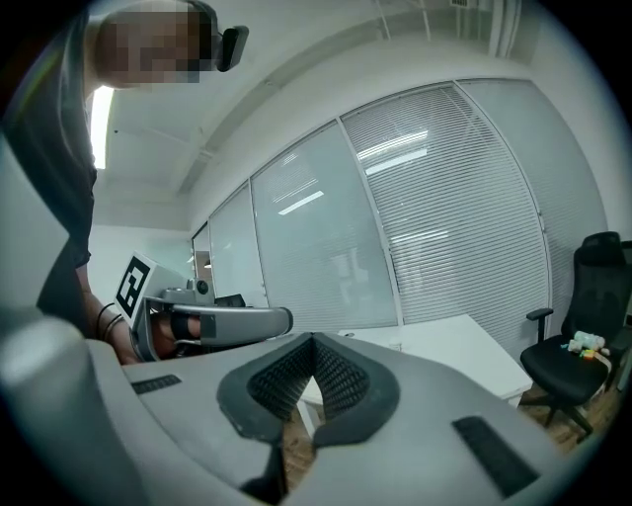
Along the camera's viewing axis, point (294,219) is 1.154 m out.
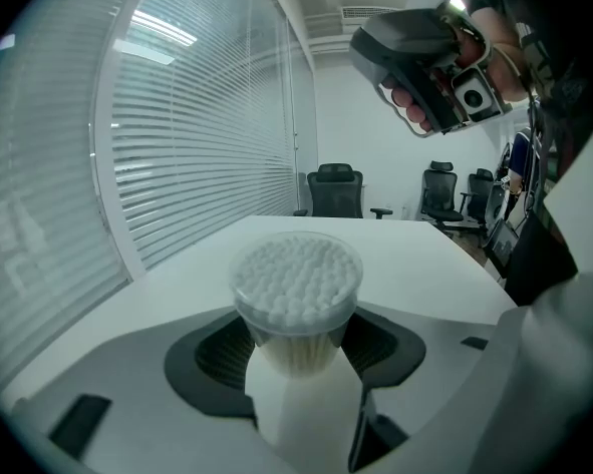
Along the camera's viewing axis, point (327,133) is 1.755 m out.
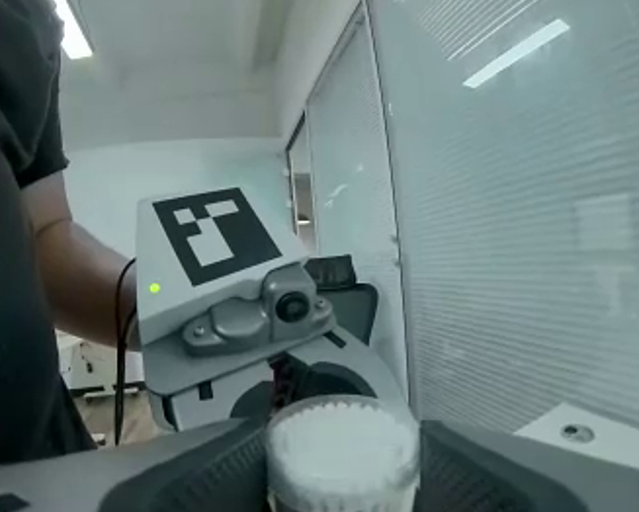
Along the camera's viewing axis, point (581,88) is 0.408 m out.
